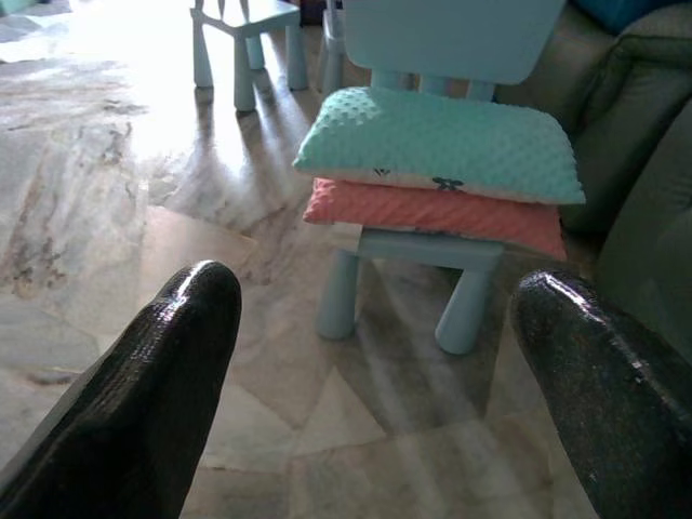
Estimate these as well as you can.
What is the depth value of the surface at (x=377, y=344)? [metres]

0.982

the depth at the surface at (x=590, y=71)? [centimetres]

102.7

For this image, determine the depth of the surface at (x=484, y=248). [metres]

0.771

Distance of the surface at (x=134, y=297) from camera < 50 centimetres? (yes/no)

no

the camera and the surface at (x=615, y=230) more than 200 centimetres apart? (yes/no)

no

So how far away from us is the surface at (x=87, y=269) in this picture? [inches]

42.4

